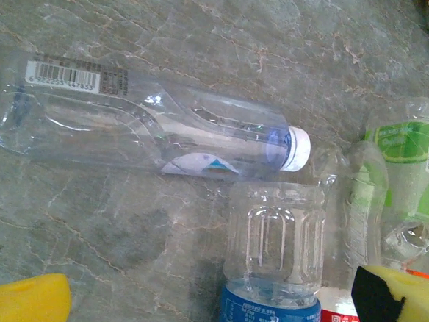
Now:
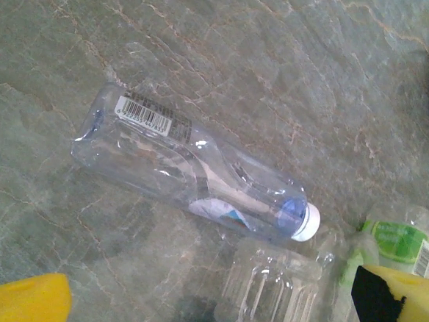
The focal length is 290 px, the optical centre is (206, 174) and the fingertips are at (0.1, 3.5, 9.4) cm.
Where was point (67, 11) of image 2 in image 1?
out of view
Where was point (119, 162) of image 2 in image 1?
[64, 140]
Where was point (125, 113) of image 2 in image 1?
[40, 79]
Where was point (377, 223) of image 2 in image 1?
[377, 131]
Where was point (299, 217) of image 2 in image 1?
[284, 144]
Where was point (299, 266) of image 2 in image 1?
[296, 195]
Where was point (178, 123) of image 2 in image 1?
[110, 75]
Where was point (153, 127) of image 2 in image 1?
[78, 87]
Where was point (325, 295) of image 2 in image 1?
[336, 220]
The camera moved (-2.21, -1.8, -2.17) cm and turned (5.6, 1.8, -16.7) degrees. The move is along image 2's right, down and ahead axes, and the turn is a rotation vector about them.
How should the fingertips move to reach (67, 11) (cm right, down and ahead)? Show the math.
Same point in image 1: out of view, so can't triangulate
Depth ≈ 19.2 cm
Right of the camera = (x - centre x) × depth / focal length = (67 - 206) × 19.2 / 290 = -9.2 cm
Down from the camera = (y - centre y) × depth / focal length = (11 - 174) × 19.2 / 290 = -10.8 cm
From the fingertips = (right, down, depth) - fingertips = (-9.2, -10.8, 19.2) - (0.1, 3.5, 9.4) = (-9.3, -14.3, 9.8) cm
Would the fingertips close on that exact spot? no
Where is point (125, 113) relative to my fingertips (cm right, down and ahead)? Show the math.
Same point in image 1: (40, 79)
Lens distortion: small
Corrected for the turn = (40, 79) rotated by (-5.6, -1.8, 16.7) degrees = (64, 64)
Parallax in x = 64 - 125 = -61 px
Pixels from centre = 64 - 206 = -142 px
Depth = (focal length × move right - pixels from centre × move ahead) / parallax = (290 × (-2.21) - (-142) × (-2.17)) / (-61) = (-640.9 - 308.14) / (-61) = -949.04 / (-61) = 15.6 cm
Right of the camera = (x - centre x) × depth / focal length = (125 - 206) × 15.6 / 290 = -4.4 cm
Down from the camera = (y - centre y) × depth / focal length = (113 - 174) × 15.6 / 290 = -3.3 cm
From the fingertips = (right, down, depth) - fingertips = (-4.4, -3.3, 15.6) - (0.1, 3.5, 9.4) = (-4.5, -6.8, 6.2) cm
Would the fingertips close on that exact spot? no
